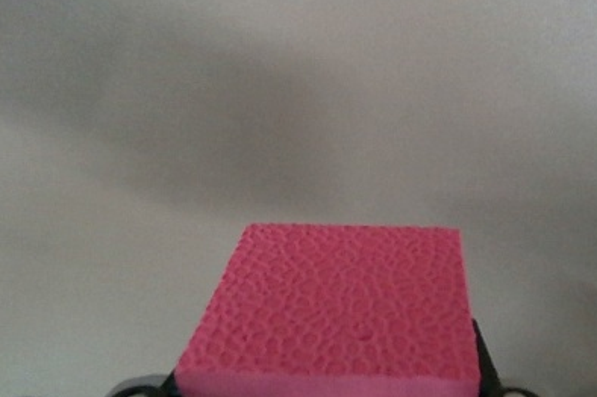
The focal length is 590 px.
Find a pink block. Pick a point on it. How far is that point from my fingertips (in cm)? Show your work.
Where the fingertips would meet: pixel (343, 366), depth ≈ 16.4 cm
Pink block: pixel (326, 371), depth ≈ 11.0 cm
Ahead = object depth - fingertip depth = 11.0 - 16.4 = -5.4 cm
Right of the fingertips ≈ 0.0 cm
Down from the fingertips ≈ -1.9 cm
Straight-line distance = √(ahead² + right² + down²) = √((-5.4)² + 0.0² + (-1.9)²) = 5.7 cm
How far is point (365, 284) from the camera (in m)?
0.135
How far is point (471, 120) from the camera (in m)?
0.258
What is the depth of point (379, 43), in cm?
24.7
